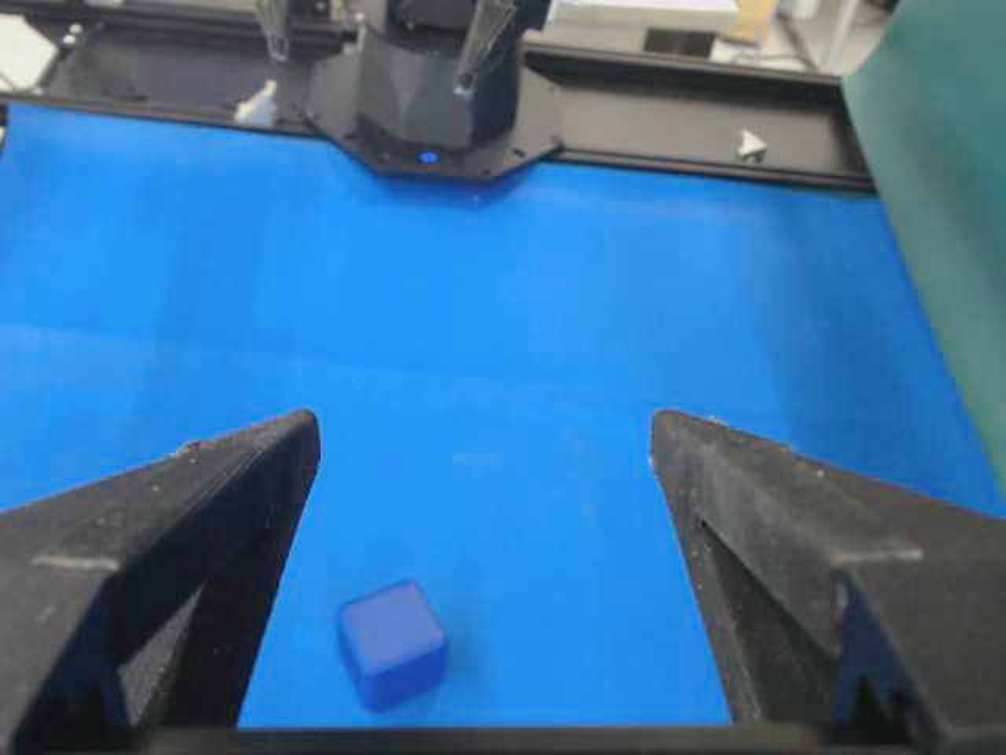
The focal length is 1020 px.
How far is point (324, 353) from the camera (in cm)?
62.8
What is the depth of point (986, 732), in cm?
7.8
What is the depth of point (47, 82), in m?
0.82
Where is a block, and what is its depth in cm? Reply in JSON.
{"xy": [390, 639], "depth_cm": 45.4}
